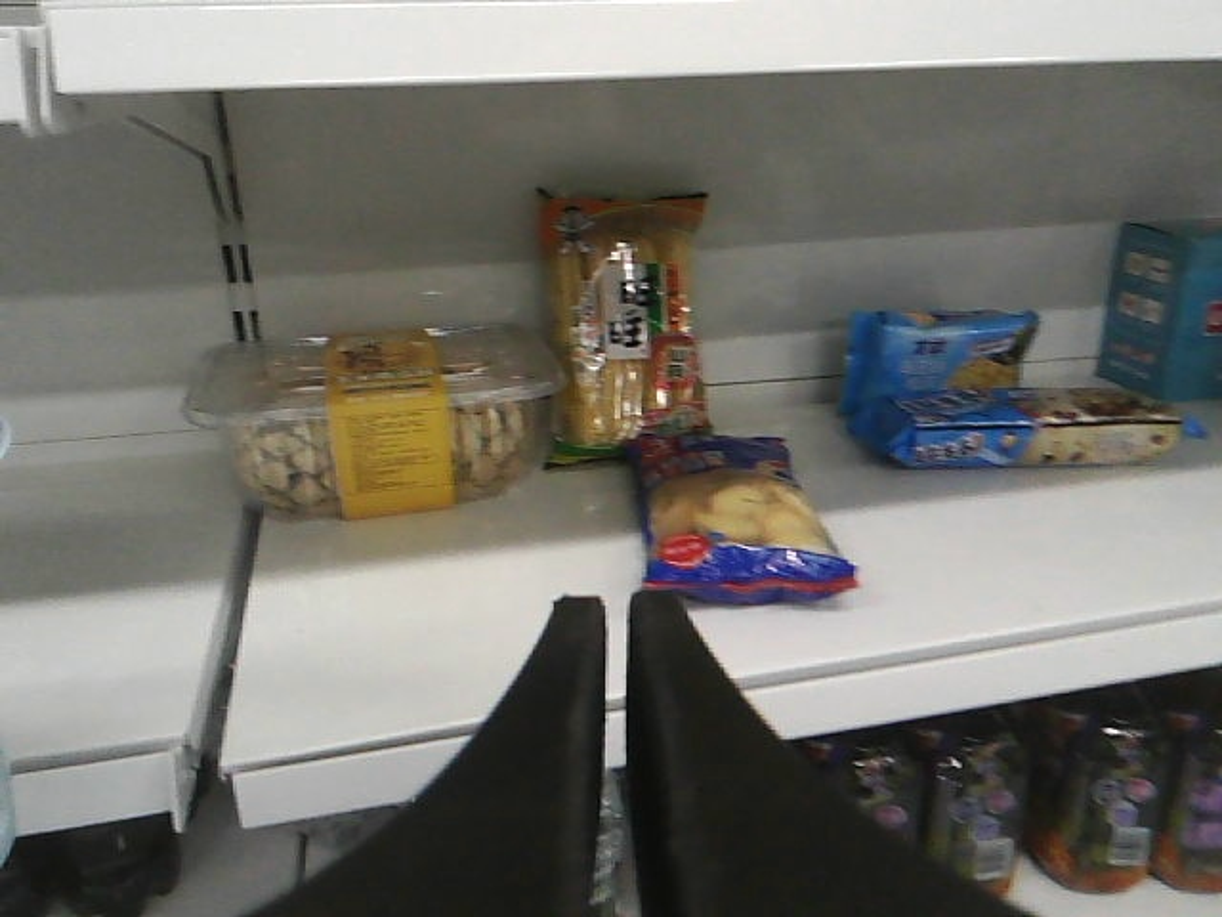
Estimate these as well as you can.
Q: Could a parallel gripper set to 4 cm close around the yellow label?
A: nope
Q: Q: distance between the yellow label near (388, 405) and the snack bag near (617, 256) (cm)?
A: approximately 21.3 cm
Q: Checking: how far is the yellow label from my camera right now (cm)?
A: approximately 58.9 cm
